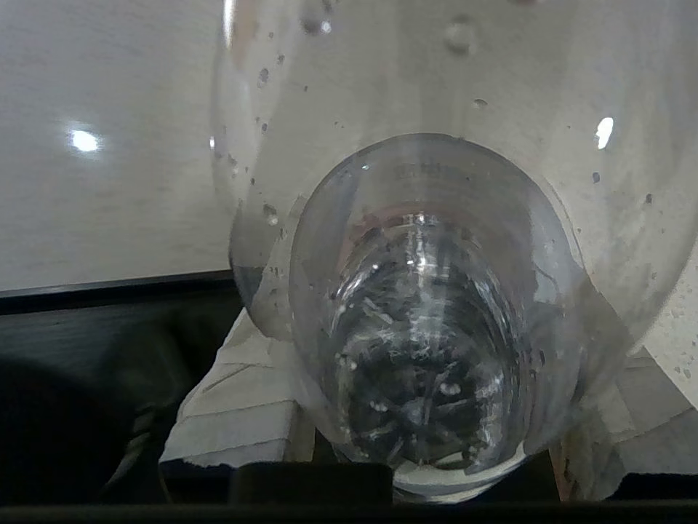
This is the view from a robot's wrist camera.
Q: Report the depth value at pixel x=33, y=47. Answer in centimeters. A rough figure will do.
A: 28
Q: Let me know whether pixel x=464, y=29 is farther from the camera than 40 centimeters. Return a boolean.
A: False
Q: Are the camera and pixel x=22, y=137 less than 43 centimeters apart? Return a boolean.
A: True
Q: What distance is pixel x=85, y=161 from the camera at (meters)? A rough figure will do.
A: 0.25
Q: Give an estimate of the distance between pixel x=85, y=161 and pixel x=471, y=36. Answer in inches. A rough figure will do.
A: 8
